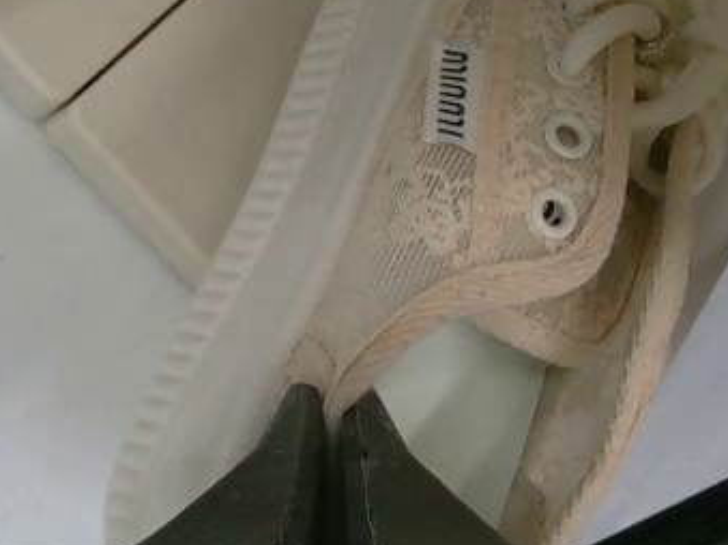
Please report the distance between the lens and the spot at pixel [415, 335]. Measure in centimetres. 13.6 cm
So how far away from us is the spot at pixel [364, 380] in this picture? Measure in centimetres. 13.6 cm
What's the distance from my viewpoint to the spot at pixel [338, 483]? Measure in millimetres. 101 mm
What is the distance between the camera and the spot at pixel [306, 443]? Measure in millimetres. 109 mm
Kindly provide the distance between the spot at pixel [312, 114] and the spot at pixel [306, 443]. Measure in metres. 0.083 m
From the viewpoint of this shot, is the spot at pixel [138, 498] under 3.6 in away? no
